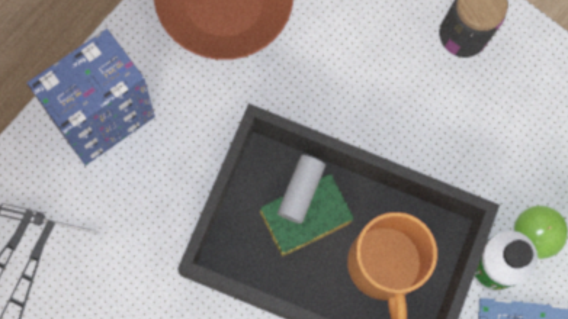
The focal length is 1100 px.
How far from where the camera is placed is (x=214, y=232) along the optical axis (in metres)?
1.261

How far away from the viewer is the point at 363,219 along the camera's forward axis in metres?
1.273

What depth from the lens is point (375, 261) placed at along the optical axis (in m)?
1.259

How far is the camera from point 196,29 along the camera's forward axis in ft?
4.289

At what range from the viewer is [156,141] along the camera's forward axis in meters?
1.283

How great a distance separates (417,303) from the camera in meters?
1.256

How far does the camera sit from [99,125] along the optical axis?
1166mm
